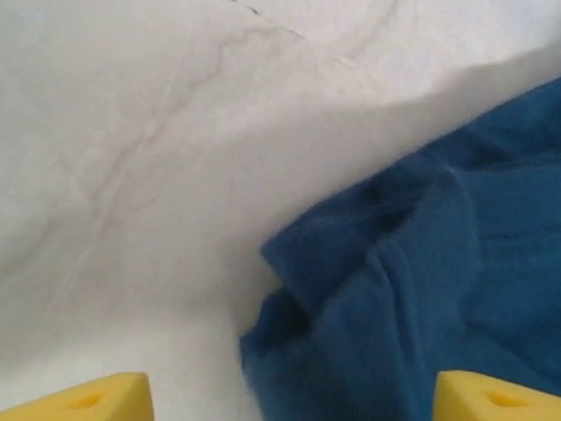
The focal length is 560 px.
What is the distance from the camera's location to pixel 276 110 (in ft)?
0.503

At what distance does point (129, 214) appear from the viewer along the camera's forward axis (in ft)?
0.450

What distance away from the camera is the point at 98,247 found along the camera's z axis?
13.4cm

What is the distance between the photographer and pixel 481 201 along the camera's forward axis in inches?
5.86

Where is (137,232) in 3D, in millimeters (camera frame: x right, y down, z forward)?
(-35, 5, 137)

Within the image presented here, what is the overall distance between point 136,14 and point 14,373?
0.091 metres

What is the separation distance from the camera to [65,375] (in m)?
0.129

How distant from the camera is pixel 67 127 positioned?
0.133 meters

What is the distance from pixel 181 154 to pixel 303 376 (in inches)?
2.47

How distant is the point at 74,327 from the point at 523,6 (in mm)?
176

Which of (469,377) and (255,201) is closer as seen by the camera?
(469,377)

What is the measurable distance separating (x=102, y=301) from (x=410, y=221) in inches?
3.04

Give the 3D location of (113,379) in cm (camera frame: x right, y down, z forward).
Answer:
(-2.6, 2.6, 8.7)

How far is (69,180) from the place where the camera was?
0.435 ft

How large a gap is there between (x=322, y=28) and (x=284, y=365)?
9.5 cm

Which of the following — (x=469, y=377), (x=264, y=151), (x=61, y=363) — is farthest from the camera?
(x=264, y=151)

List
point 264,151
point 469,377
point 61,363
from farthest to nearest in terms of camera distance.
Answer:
point 264,151 > point 61,363 > point 469,377

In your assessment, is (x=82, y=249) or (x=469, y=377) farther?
(x=82, y=249)

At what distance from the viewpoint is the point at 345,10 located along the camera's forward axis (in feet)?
0.537

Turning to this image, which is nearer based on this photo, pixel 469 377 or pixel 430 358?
pixel 469 377

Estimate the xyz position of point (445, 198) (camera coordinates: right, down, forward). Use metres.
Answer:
(0.042, -0.003, 0.141)

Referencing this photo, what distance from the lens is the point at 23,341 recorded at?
12.7 cm

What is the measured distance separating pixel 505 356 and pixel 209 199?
0.087 m
